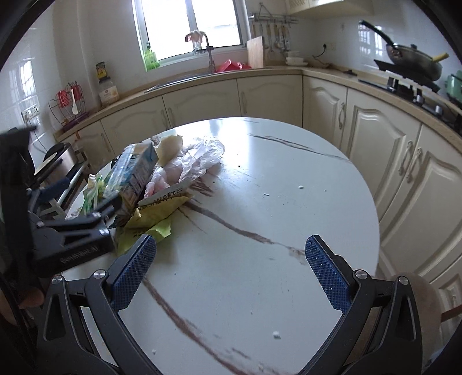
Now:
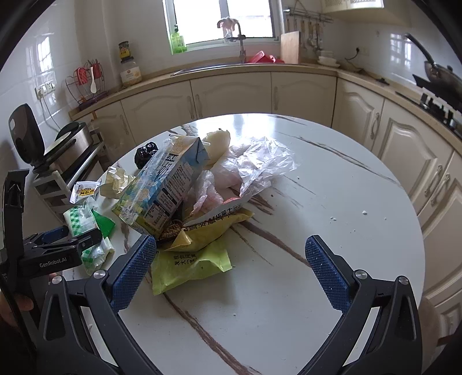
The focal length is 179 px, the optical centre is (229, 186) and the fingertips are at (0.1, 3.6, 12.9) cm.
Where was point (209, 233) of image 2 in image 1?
[158, 211]
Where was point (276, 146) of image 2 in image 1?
[210, 141]
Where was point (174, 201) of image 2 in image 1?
[136, 192]
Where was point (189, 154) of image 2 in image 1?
[145, 153]
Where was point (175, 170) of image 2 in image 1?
[136, 166]
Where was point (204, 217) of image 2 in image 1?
[152, 199]
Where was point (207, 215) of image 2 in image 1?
[154, 196]
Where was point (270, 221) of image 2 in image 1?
[210, 201]
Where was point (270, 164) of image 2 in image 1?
[205, 155]
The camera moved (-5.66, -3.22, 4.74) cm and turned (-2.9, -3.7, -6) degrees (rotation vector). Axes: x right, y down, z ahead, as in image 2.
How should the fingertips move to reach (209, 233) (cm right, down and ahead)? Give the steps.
In image 1: (158, 211)
Lens distortion: too large to triangulate
Depth by eye ≈ 16.1 cm
Right of the camera = (x - centre x) × depth / focal length = (209 - 229) × 16.1 / 179 = -1.8 cm
Down from the camera = (y - centre y) × depth / focal length = (233 - 186) × 16.1 / 179 = 4.2 cm
From the fingertips = (right, down, depth) - fingertips = (-1.8, 4.2, 16.1) - (0.1, 3.6, 12.9) = (-1.9, 0.6, 3.2) cm
Is that point where the fingertips would close? no
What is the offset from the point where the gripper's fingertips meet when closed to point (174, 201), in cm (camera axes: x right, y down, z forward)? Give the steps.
In image 1: (136, 192)
Lens distortion: too large to triangulate
Depth by eye ≈ 17.0 cm
Right of the camera ≈ -5.4 cm
Down from the camera ≈ 1.5 cm
From the fingertips = (right, down, depth) - fingertips = (-5.4, 1.5, 17.0) - (0.1, 3.6, 12.9) = (-5.5, -2.1, 4.1) cm
Is that point where the fingertips would close? no
